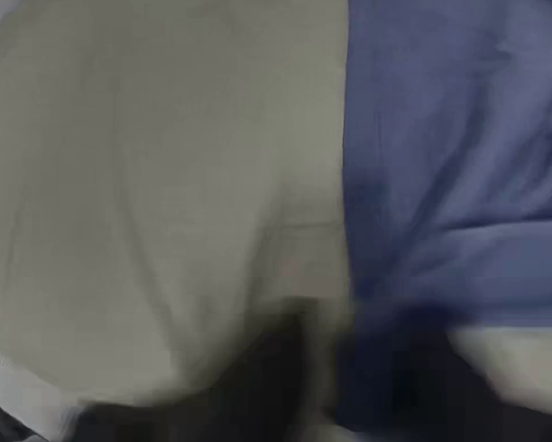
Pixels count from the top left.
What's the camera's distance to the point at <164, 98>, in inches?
8.3 in
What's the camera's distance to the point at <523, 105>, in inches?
6.1 in
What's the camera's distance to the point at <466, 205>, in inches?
5.5 in
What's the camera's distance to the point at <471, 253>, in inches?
5.2 in
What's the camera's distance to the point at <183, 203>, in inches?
6.7 in
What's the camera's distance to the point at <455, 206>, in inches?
5.5 in
